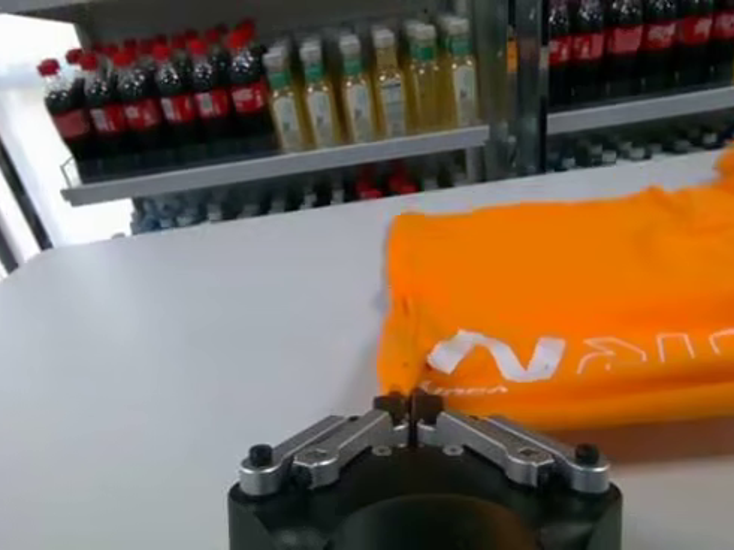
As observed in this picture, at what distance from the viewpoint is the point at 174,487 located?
0.241 metres

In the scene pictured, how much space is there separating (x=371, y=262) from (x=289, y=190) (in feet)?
2.998

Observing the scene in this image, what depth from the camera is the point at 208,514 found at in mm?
225

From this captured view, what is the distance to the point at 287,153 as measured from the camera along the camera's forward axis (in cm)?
102.2

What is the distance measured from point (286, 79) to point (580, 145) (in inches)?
28.87

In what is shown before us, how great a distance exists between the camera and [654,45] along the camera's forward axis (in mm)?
967

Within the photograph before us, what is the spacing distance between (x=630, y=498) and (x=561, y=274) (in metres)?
0.164

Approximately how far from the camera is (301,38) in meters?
1.179

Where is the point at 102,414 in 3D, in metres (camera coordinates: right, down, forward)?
(-0.157, 0.083, 0.293)

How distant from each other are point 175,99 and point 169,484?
888 mm

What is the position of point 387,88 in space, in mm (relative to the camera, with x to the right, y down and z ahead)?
(42, -367, 978)

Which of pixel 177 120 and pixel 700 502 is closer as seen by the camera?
pixel 700 502

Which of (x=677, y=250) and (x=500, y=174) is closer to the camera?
(x=677, y=250)

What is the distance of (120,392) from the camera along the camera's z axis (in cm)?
31.0

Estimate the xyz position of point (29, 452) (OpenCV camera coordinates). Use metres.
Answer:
(-0.188, 0.099, 0.275)

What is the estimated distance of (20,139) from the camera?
5.206ft

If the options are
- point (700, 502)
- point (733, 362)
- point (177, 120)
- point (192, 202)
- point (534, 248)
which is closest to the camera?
point (700, 502)

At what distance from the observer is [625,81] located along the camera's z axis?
100.5 cm

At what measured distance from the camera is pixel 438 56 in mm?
990

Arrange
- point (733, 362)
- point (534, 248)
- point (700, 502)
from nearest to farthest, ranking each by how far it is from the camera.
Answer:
point (700, 502), point (733, 362), point (534, 248)

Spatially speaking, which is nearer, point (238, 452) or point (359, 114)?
point (238, 452)

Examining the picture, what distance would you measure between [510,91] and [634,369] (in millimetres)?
774

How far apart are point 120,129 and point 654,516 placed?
1062 millimetres
